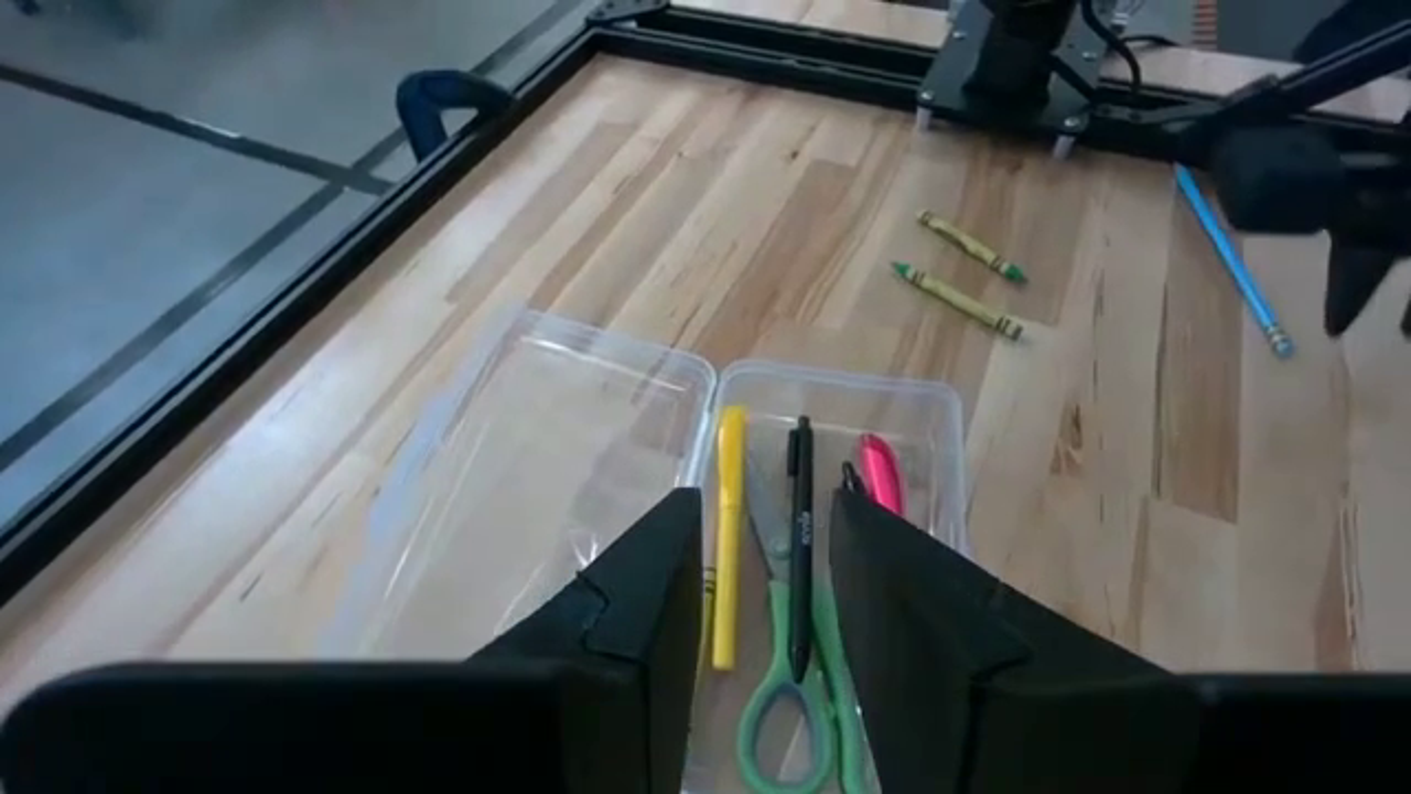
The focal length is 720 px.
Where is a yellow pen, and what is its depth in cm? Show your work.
Pixel: (724, 530)
Edge pixels: (724, 671), (732, 407)
Apparent span = sqrt((732 - 724)^2 + (671 - 407)^2) = 264 px
True span ≈ 14.0 cm
Depth = focal length * true span / apparent span = 720 * 14.0 / 264 = 38.2 cm
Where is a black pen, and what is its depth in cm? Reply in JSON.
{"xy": [803, 519], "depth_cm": 36.4}
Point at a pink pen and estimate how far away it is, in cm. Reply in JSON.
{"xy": [880, 473], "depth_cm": 37.9}
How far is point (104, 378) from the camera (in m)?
1.756
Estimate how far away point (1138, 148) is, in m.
0.567
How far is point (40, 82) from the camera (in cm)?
272.1
